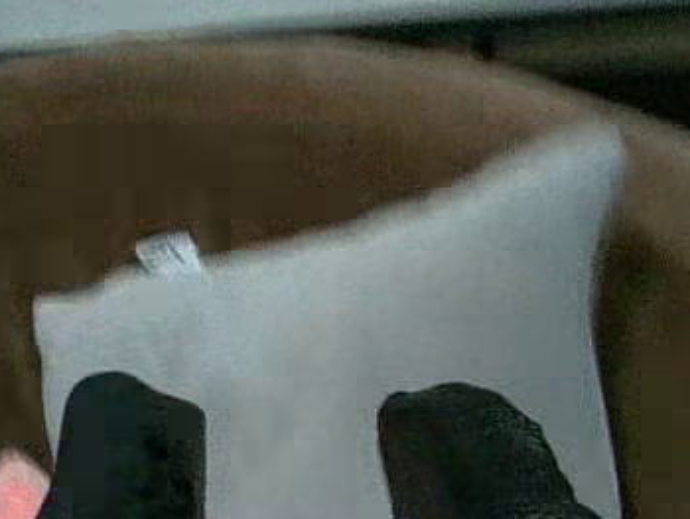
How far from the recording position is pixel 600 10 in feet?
1.619

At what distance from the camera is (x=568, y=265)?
312mm

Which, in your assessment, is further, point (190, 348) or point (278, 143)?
point (278, 143)

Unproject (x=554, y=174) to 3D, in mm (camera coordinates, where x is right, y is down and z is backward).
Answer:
(77, -31, -318)

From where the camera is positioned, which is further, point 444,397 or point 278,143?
point 278,143

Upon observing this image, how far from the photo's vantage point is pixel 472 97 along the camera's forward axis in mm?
434

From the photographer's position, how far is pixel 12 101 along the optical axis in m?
0.450

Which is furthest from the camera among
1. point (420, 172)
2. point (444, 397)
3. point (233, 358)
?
point (420, 172)

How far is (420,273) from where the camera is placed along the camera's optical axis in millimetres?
304

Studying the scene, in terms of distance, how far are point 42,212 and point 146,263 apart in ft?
0.356

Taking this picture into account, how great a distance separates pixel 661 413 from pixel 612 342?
0.035 meters

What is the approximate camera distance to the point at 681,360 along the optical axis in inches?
13.64

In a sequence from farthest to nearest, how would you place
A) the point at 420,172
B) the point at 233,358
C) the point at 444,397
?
the point at 420,172, the point at 233,358, the point at 444,397

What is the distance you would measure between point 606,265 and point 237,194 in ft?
0.594

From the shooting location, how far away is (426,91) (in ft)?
1.433

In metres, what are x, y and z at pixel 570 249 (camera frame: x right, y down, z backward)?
(0.083, -0.003, -0.313)

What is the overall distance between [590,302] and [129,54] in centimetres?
30.0

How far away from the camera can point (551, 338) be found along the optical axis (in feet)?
0.995

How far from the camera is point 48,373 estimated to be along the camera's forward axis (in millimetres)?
347

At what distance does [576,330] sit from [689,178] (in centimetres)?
12.5

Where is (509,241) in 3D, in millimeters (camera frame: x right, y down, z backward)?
(59, -6, -307)

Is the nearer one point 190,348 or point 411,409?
point 411,409

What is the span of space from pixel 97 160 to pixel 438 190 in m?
0.183
